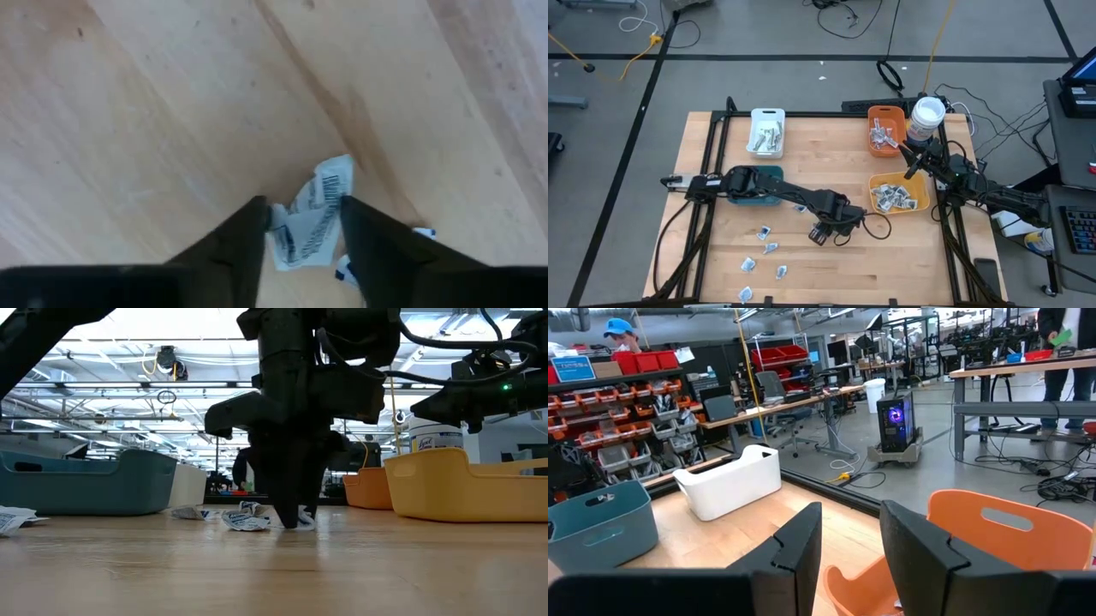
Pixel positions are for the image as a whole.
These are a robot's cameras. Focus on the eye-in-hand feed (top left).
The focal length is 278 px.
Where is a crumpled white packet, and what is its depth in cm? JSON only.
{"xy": [310, 213], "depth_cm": 9.9}
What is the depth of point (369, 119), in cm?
9.8
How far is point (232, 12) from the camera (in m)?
0.09
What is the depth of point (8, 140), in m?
0.10
